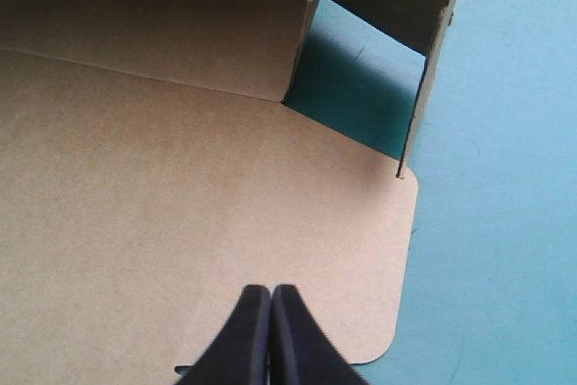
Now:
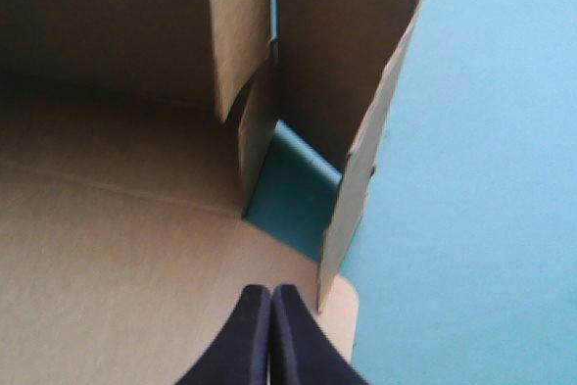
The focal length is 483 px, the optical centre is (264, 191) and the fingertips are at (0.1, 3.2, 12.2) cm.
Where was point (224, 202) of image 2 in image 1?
[265, 86]
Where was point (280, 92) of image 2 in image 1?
out of view
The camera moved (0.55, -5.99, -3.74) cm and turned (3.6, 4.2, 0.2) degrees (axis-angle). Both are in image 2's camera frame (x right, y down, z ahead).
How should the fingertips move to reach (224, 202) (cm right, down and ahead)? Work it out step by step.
Same point in image 1: (265, 86)
Lens distortion: small
Corrected for the turn = (265, 86) rotated by (-3.6, -4.2, -0.2) degrees = (229, 117)
Parallax in y = 117 - 202 = -85 px
Pixels from centre = 117 - 191 = -74 px
Depth = (focal length * move down - pixels from centre * move ahead) / parallax = (483 * (-5.99) - (-74) * (-3.74)) / (-85) = (-2893.17 - 276.76) / (-85) = -3169.93 / (-85) = 37.3 cm
Right of the camera = (x - centre x) * depth / focal length = (224 - 264) * 37.3 / 483 = -3.1 cm
Down from the camera = (y - centre y) * depth / focal length = (202 - 191) * 37.3 / 483 = 0.8 cm
Offset = (right, down, depth) - fingertips = (-3.1, 0.8, 37.3) - (0.1, 3.2, 12.2) = (-3.2, -2.4, 25.1) cm
Between the fingers? no
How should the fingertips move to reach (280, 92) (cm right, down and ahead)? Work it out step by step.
Same point in image 1: out of view, so can't triangulate
Estimated depth ≈ 36.9 cm
Right of the camera = (x - centre x) * depth / focal length = (280 - 264) * 36.9 / 483 = 1.2 cm
Down from the camera = (y - centre y) * depth / focal length = (92 - 191) * 36.9 / 483 = -7.6 cm
Offset = (right, down, depth) - fingertips = (1.2, -7.6, 36.9) - (0.1, 3.2, 12.2) = (1.1, -10.8, 24.7) cm
Between the fingers? no
